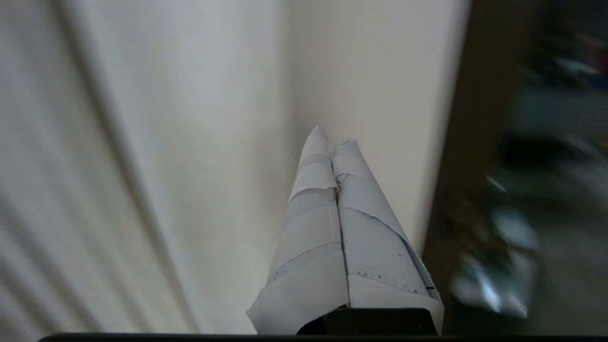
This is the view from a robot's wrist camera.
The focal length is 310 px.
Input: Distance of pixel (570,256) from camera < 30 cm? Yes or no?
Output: no
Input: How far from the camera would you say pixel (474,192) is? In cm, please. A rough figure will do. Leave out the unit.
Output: 57
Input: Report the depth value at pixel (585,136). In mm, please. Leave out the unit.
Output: 473
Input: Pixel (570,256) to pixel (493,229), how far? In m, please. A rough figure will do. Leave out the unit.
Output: 0.16
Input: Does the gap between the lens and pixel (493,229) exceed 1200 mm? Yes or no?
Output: no
